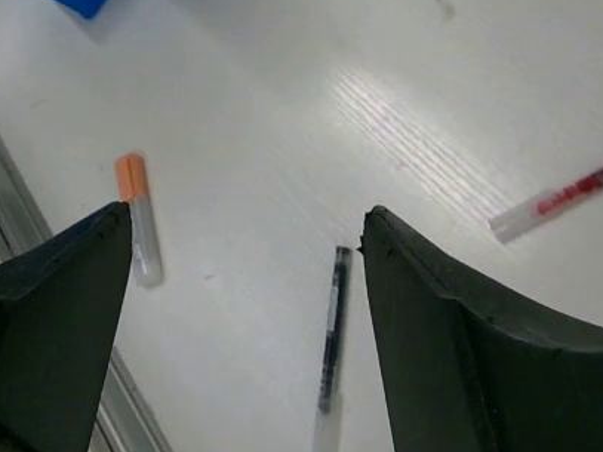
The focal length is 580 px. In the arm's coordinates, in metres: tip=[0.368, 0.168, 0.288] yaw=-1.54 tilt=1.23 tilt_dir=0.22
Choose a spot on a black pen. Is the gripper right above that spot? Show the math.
Black pen: pixel (341, 264)
Where the gripper would land: (454, 284)
Gap right in the picture ≈ -0.076 m
Gap up in the picture ≈ 0.015 m
Picture right, in the arm's axes = (cos(yaw), sin(yaw)) = (cos(-1.54), sin(-1.54)) = (0.031, -1.000)
Picture up, in the arm's axes = (-sin(yaw), cos(yaw)) = (1.000, 0.031)
Move = gap right · picture right + gap up · picture up = -0.076 · (0.031, -1.000) + 0.015 · (1.000, 0.031) = (0.013, 0.076) m
Target = tip + move = (0.368, 0.168) + (0.013, 0.076) = (0.381, 0.244) m
Distance to move = √(0.013² + 0.076²) = 0.077 m
Lined up (within 0.02 m)? 0.077 ≥ 0.02, so no
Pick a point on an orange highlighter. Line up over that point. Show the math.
Orange highlighter: pixel (131, 168)
Where the gripper would land: (454, 284)
Gap right in the picture ≈ -0.268 m
Gap up in the picture ≈ 0.107 m
Picture right, in the arm's axes = (cos(yaw), sin(yaw)) = (cos(-1.54), sin(-1.54)) = (0.031, -1.000)
Picture up, in the arm's axes = (-sin(yaw), cos(yaw)) = (1.000, 0.031)
Move = gap right · picture right + gap up · picture up = -0.268 · (0.031, -1.000) + 0.107 · (1.000, 0.031) = (0.099, 0.271) m
Target = tip + move = (0.368, 0.168) + (0.099, 0.271) = (0.467, 0.439) m
Distance to move = √(0.099² + 0.271²) = 0.289 m
Lined up already (within 0.02 m)? 0.289 ≥ 0.02, so no
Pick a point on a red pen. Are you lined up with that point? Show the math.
Red pen: pixel (540, 209)
Where the gripper would land: (454, 284)
Gap right in the picture ≈ 0.055 m
Gap up in the picture ≈ 0.042 m
Picture right, in the arm's axes = (cos(yaw), sin(yaw)) = (cos(-1.54), sin(-1.54)) = (0.031, -1.000)
Picture up, in the arm's axes = (-sin(yaw), cos(yaw)) = (1.000, 0.031)
Move = gap right · picture right + gap up · picture up = 0.055 · (0.031, -1.000) + 0.042 · (1.000, 0.031) = (0.044, -0.054) m
Target = tip + move = (0.368, 0.168) + (0.044, -0.054) = (0.412, 0.114) m
Distance to move = √(0.044² + (-0.054)²) = 0.070 m
Lined up (within 0.02 m)? 0.070 ≥ 0.02, so no
